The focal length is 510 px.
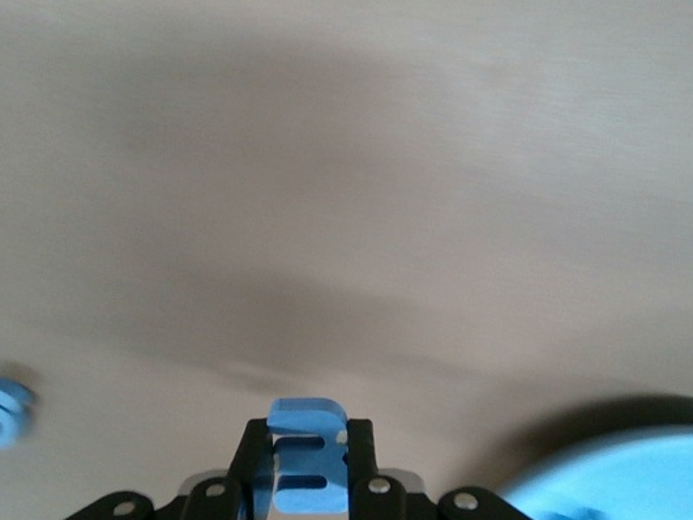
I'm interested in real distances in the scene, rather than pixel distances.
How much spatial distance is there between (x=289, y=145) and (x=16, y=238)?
119 mm

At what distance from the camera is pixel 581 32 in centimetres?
17.1

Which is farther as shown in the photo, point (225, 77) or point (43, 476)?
point (43, 476)

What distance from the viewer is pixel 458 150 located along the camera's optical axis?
185mm

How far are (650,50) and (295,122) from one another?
12.4 cm

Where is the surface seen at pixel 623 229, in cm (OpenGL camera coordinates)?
(10.5, 1.2, -19.2)

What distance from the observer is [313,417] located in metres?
0.142

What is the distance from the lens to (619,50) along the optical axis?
172 millimetres

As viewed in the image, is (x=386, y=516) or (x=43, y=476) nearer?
(x=386, y=516)

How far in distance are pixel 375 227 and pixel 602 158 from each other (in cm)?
8.6

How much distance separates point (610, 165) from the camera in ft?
0.605

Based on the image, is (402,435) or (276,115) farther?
(402,435)

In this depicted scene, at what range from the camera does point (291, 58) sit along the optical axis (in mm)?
177

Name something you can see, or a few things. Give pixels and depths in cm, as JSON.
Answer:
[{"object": "blue letter", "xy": [308, 457], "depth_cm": 14.4}, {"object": "blue plate", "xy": [651, 497], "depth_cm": 22.4}]

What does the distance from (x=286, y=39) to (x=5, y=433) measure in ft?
0.687

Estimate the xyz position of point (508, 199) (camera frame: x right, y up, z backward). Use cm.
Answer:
(6.1, 2.3, -19.0)

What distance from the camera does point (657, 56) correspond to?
17.2 cm

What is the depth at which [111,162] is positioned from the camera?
7.54 inches
